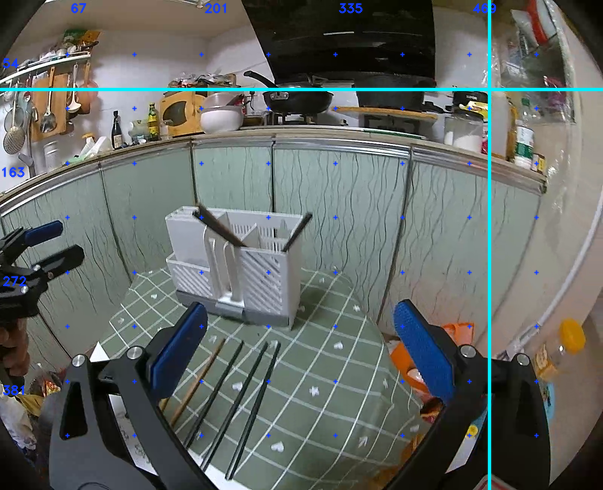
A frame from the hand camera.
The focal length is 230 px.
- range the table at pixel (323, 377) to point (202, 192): 94.7 cm
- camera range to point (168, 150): 82.1 cm
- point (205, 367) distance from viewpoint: 30.0 cm
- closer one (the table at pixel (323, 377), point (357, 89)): the table at pixel (323, 377)
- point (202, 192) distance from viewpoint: 99.5 cm
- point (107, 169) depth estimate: 59.1 cm
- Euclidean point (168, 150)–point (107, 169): 29.6 cm
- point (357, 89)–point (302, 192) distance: 51.3 cm
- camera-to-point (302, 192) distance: 76.0 cm
